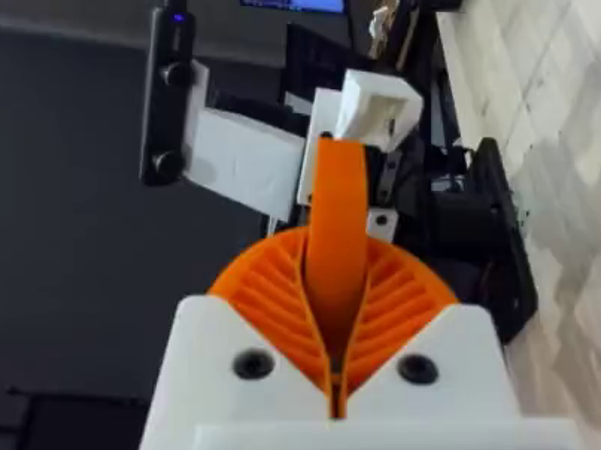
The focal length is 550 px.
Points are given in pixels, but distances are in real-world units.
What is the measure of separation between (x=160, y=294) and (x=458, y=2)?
2145 millimetres

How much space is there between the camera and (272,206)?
37.8cm

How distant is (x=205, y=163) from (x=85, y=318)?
7.558 feet

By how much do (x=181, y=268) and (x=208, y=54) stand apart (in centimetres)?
173.0

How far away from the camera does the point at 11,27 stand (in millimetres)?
3658

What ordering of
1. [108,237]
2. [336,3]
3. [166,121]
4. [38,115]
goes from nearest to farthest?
[166,121], [336,3], [108,237], [38,115]

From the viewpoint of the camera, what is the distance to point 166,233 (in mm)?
2795

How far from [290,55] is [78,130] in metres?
2.56

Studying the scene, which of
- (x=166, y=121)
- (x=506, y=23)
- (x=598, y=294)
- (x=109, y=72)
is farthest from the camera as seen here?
(x=109, y=72)

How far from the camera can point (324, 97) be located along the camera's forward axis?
32.5 cm

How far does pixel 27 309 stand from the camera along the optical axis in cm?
247.9

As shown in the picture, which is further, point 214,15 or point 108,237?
point 214,15

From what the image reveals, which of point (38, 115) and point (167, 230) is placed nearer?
point (167, 230)

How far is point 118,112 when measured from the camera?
129.52 inches

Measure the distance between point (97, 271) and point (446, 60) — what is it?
7.349 ft

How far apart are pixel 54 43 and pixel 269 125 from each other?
12.300ft

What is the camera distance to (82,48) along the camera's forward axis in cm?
360.7

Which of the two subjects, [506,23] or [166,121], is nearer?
[166,121]

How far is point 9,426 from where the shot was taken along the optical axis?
2.17 m

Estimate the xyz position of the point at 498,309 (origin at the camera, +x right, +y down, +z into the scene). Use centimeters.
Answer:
(17.1, 7.3, 46.7)

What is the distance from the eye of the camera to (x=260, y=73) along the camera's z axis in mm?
3636

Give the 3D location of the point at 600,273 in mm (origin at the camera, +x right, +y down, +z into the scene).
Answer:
(195, 31, 348)

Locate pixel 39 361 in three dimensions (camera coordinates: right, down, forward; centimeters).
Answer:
(-109.4, 57.3, 233.9)
